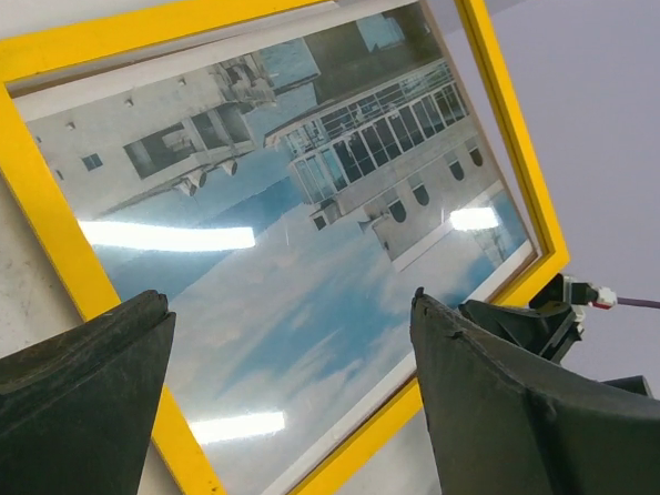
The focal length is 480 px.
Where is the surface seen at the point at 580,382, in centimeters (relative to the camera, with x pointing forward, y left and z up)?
(8.3, -4.2, -2.3)

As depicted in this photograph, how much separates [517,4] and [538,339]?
636 millimetres

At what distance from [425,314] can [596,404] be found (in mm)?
66

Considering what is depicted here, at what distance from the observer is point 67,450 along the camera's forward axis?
83 mm

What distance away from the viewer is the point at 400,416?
0.381 metres

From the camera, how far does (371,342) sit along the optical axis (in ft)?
1.247

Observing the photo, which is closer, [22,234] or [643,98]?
[22,234]

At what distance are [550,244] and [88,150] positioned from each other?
1.458 ft

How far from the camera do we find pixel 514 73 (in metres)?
0.828

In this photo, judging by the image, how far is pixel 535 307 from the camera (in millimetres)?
519

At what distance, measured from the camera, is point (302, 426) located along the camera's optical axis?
33.6 cm

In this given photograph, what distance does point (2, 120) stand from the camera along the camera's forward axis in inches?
8.99

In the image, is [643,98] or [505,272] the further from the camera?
[643,98]

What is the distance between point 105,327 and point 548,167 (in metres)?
0.820

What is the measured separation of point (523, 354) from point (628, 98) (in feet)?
2.657

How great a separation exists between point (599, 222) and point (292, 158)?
0.604 meters

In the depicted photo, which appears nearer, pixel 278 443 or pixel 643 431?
pixel 643 431

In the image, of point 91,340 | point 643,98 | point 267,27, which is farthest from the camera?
point 643,98

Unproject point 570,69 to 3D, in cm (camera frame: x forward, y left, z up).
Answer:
(78.5, -38.6, 28.6)

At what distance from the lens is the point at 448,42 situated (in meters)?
0.481

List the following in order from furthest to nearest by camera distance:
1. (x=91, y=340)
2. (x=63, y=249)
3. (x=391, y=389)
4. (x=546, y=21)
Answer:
(x=546, y=21), (x=391, y=389), (x=63, y=249), (x=91, y=340)

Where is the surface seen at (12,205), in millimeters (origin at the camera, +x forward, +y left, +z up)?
(248, 171, 22)

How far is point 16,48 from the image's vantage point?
0.235 metres
